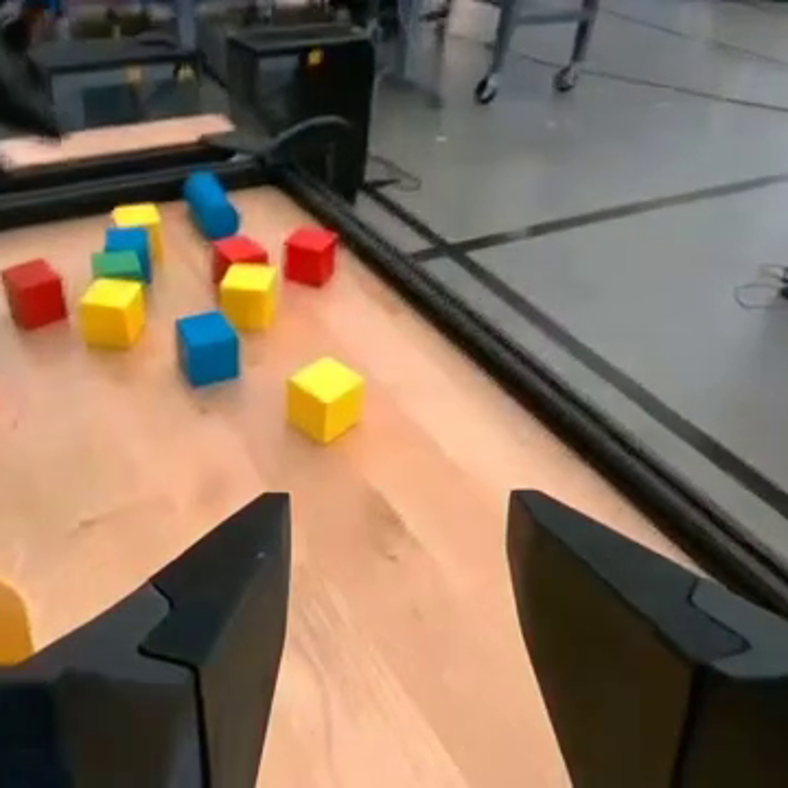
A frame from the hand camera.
Operator: If a robot asked for the leftmost of the yellow block at [327, 384] and the cyan block at [128, 239] picked the yellow block at [327, 384], did it make a mistake?
Robot: yes
Operator: If the cyan block at [128, 239] slid steadily leftward across the picture while the yellow block at [327, 384] stayed put, would their side-to-side gap shrink at first?
Robot: no
Operator: Suppose the image is mirrored top-to-bottom; is the yellow block at [327, 384] then positioned higher in it than the cyan block at [128, 239]?
Robot: yes
